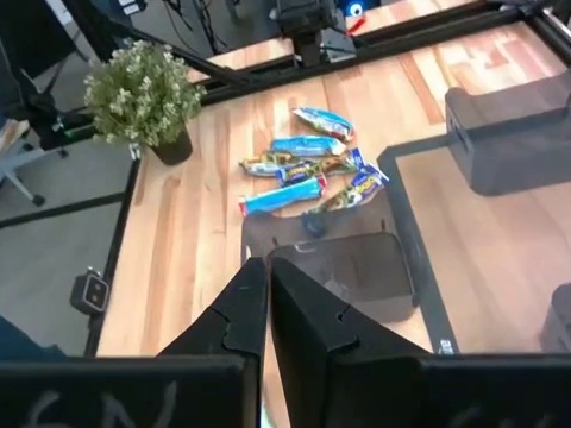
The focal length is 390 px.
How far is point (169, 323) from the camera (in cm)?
52.5
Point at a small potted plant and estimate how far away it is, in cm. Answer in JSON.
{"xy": [142, 96], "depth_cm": 56.9}
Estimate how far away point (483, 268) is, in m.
0.439
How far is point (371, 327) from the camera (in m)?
0.067
